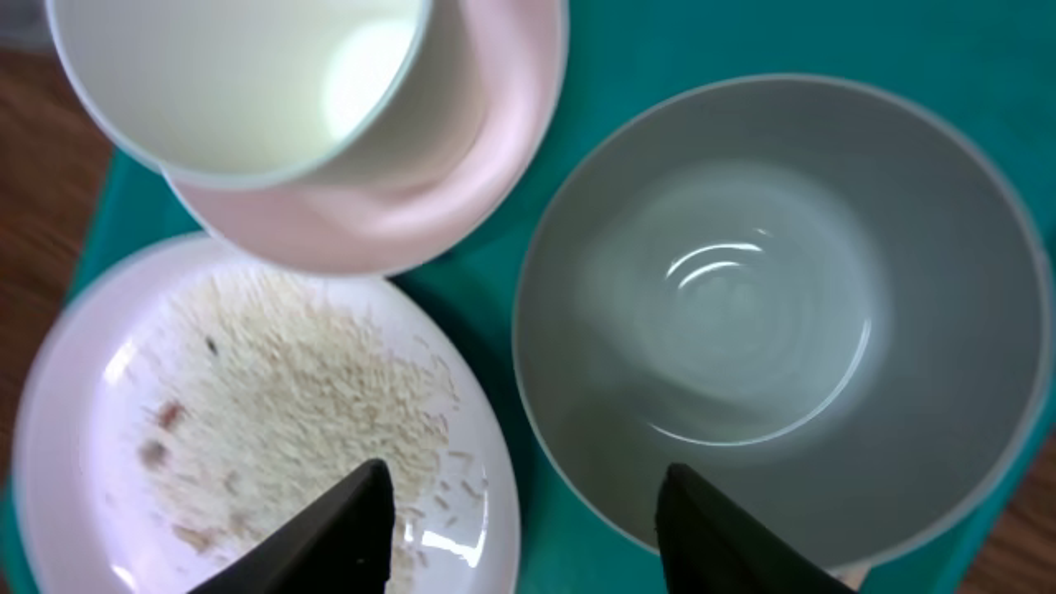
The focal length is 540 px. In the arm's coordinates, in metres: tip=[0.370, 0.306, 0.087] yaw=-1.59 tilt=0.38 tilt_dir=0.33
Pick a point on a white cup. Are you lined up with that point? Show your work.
White cup: pixel (258, 93)
Going straight down, the gripper lands at: (548, 410)
Gap right in the image ≈ -0.085 m
Gap up in the image ≈ 0.087 m
Image right, in the arm's axes = (cos(yaw), sin(yaw)) = (cos(-1.59), sin(-1.59)) = (-0.019, -1.000)
Image up, in the arm's axes = (-sin(yaw), cos(yaw)) = (1.000, -0.019)
Move = gap right × image right + gap up × image up = -0.085 × (-0.019, -1.000) + 0.087 × (1.000, -0.019) = (0.089, 0.083) m
New position = tip + move = (0.370, 0.306) + (0.089, 0.083) = (0.459, 0.389) m
Distance to move = √(0.089² + 0.083²) = 0.122 m
Lined up (within 0.02 m)? 0.122 ≥ 0.02, so no
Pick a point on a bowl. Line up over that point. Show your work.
Bowl: pixel (782, 315)
Going straight down, the gripper lands at: (548, 410)
Gap right in the image ≈ 0.070 m
Gap up in the image ≈ 0.023 m
Image right, in the arm's axes = (cos(yaw), sin(yaw)) = (cos(-1.59), sin(-1.59)) = (-0.019, -1.000)
Image up, in the arm's axes = (-sin(yaw), cos(yaw)) = (1.000, -0.019)
Move = gap right × image right + gap up × image up = 0.070 × (-0.019, -1.000) + 0.023 × (1.000, -0.019) = (0.022, -0.070) m
New position = tip + move = (0.370, 0.306) + (0.022, -0.070) = (0.392, 0.236) m
Distance to move = √(0.022² + (-0.070)²) = 0.073 m
Lined up to begin with (within 0.02 m)? 0.073 ≥ 0.02, so no
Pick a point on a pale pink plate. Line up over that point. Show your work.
Pale pink plate: pixel (317, 230)
Going straight down, the gripper lands at: (548, 410)
Gap right in the image ≈ -0.074 m
Gap up in the image ≈ 0.049 m
Image right, in the arm's axes = (cos(yaw), sin(yaw)) = (cos(-1.59), sin(-1.59)) = (-0.019, -1.000)
Image up, in the arm's axes = (-sin(yaw), cos(yaw)) = (1.000, -0.019)
Move = gap right × image right + gap up × image up = -0.074 × (-0.019, -1.000) + 0.049 × (1.000, -0.019) = (0.050, 0.073) m
New position = tip + move = (0.370, 0.306) + (0.050, 0.073) = (0.420, 0.379) m
Distance to move = √(0.050² + 0.073²) = 0.088 m
Lined up to begin with (within 0.02 m)? 0.088 ≥ 0.02, so no
